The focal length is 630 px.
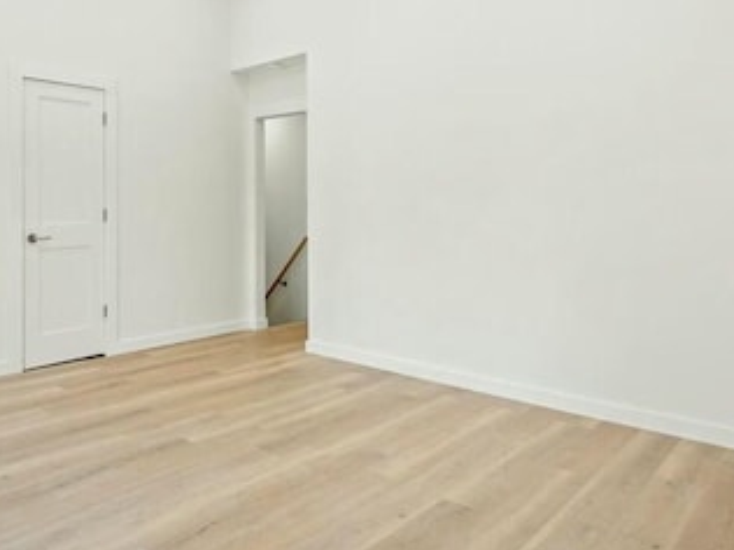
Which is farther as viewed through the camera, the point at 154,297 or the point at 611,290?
the point at 154,297

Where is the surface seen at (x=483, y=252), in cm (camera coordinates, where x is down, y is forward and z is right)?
(-16, 411, 71)

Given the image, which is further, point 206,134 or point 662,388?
point 206,134

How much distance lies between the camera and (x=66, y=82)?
4.22 m

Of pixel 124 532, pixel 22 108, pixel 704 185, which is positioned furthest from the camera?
pixel 22 108

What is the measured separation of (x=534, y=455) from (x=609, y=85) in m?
2.01

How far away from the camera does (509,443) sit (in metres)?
3.33

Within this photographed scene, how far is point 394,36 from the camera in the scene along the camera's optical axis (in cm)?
429

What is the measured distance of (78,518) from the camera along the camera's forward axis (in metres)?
2.35

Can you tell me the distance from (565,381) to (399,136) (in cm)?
186

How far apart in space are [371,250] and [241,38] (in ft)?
7.72

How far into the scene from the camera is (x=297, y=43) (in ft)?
16.0

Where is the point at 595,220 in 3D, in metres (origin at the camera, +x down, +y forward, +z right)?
(-0.33, 3.69, 1.25)

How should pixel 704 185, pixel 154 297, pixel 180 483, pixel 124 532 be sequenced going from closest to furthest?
pixel 124 532, pixel 180 483, pixel 704 185, pixel 154 297

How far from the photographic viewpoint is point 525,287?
3.97 m

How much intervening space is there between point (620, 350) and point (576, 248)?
1.94 feet

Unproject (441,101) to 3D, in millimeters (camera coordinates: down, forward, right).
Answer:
(-1167, 4155, 475)

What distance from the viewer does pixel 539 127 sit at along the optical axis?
3.82 meters

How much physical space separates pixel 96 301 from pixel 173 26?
236cm

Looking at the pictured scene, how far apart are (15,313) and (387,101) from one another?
3.00 m

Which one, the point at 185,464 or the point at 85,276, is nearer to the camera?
the point at 185,464

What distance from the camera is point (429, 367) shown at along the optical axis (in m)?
4.38

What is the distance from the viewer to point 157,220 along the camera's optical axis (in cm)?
500
